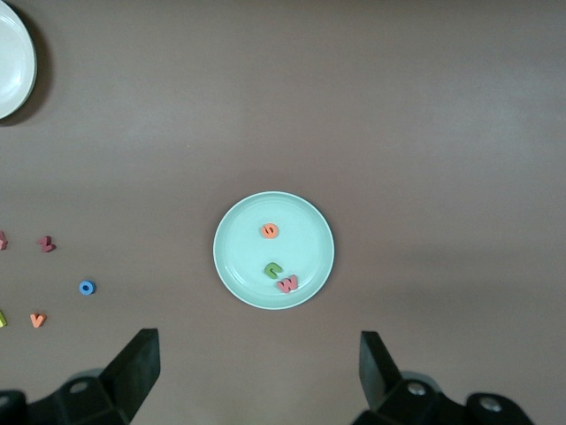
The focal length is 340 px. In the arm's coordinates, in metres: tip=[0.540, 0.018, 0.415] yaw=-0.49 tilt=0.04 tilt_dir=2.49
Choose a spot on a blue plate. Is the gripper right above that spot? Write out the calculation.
Blue plate: at (302, 248)
Going straight down, the gripper lands at: (286, 222)
Offset right in the picture ≈ 0.025 m
Offset up in the picture ≈ -0.043 m
Picture right, in the arm's axes = (cos(yaw), sin(yaw)) = (cos(-0.49), sin(-0.49)) = (0.882, -0.471)
Picture up, in the arm's axes = (-sin(yaw), cos(yaw)) = (0.471, 0.882)
Move = offset right × picture right + offset up × picture up = 0.025 × (0.882, -0.471) + (-0.043) × (0.471, 0.882) = (0.002, -0.050) m
Goal = tip + move = (0.540, 0.018) + (0.002, -0.050) = (0.542, -0.032) m
Distance to move = √(0.002² + (-0.050)²) = 0.050 m
Lined up (within 0.02 m)? 0.050 ≥ 0.02, so no
